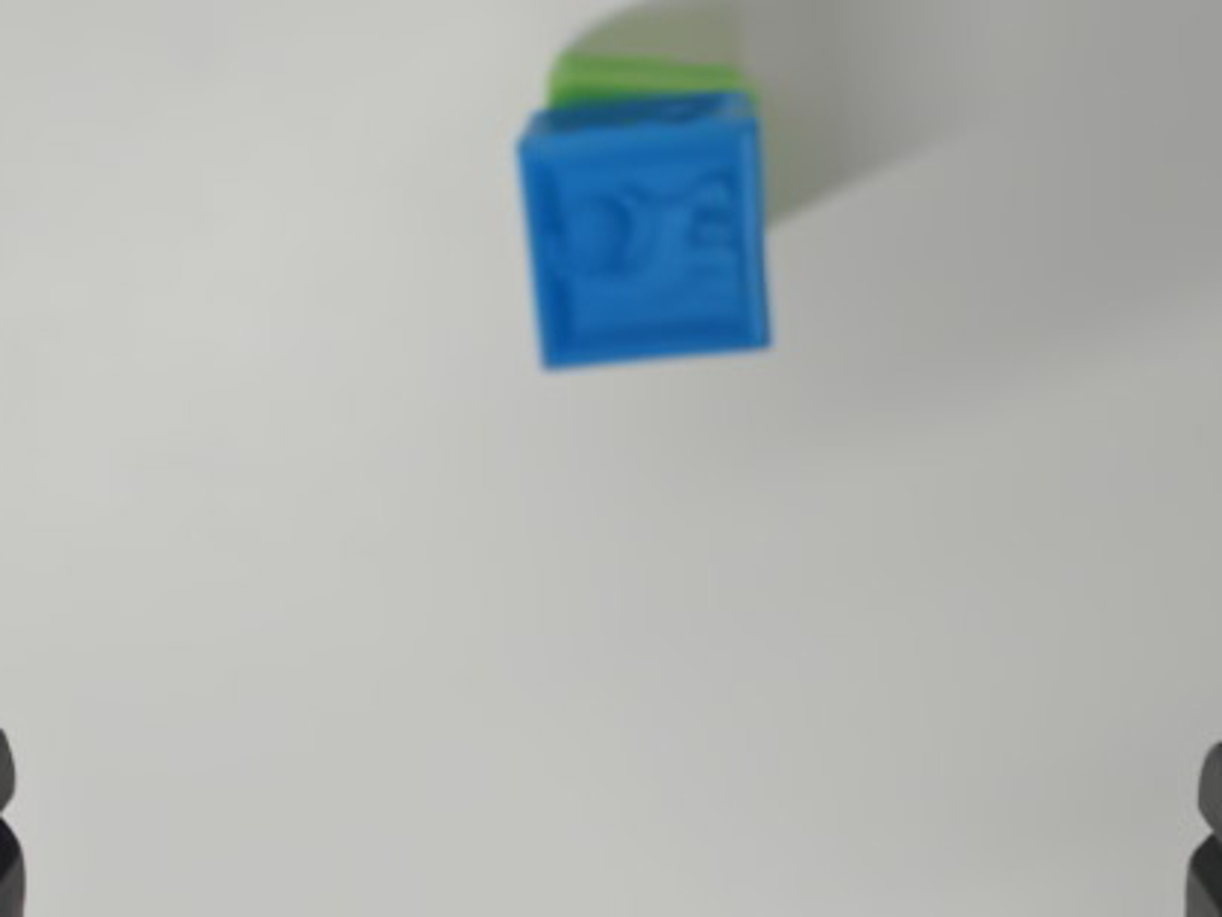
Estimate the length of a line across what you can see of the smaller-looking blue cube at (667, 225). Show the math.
Physical size ≈ 5.2 cm
Edges: (531, 239), (762, 217)
Size in pixels = √((762 - 531)² + (239 - 217)²) = 232 px
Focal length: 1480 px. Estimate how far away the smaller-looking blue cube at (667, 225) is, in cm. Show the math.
Depth = focal length × physical size / size in pixels = 1480 × 5.2 / 232 = 33.2 cm
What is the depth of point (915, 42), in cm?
42.0
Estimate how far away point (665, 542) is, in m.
0.467
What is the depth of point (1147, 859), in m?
0.498
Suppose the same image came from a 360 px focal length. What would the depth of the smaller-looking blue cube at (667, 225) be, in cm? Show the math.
Depth = focal length × physical size / size in pixels = 360 × 5.2 / 232 = 8.1 cm
